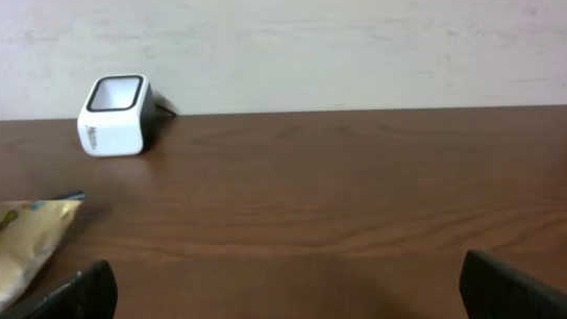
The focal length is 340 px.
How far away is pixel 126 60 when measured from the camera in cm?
57.1

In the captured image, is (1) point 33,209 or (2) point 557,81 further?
(2) point 557,81

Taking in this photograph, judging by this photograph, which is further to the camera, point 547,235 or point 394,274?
point 547,235

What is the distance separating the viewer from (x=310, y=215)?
0.367 meters

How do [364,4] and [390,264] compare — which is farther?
[364,4]

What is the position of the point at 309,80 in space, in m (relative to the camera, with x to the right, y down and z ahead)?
(0.044, -0.136, 0.589)

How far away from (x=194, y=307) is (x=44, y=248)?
14.0 cm

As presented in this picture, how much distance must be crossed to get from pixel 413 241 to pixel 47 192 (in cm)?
43.7

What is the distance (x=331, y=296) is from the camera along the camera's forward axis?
0.911 ft

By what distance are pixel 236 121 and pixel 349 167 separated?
0.233 metres

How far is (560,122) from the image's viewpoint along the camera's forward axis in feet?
1.791

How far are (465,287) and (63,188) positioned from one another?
0.474 meters

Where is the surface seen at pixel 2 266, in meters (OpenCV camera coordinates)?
(-0.227, 0.086, 0.268)

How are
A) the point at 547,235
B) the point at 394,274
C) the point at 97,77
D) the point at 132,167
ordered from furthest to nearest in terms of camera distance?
1. the point at 97,77
2. the point at 132,167
3. the point at 547,235
4. the point at 394,274

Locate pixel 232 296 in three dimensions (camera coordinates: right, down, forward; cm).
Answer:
(-4.2, 11.5, 28.0)

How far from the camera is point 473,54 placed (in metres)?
0.567

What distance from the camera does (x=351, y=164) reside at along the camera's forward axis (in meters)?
0.457

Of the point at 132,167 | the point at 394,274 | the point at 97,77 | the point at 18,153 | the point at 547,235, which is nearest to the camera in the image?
the point at 394,274

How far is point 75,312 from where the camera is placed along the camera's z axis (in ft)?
0.246

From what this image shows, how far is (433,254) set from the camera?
31.3cm

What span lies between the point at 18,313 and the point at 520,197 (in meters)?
0.453

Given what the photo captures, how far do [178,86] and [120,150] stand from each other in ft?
0.546

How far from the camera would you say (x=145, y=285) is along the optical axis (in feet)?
0.961
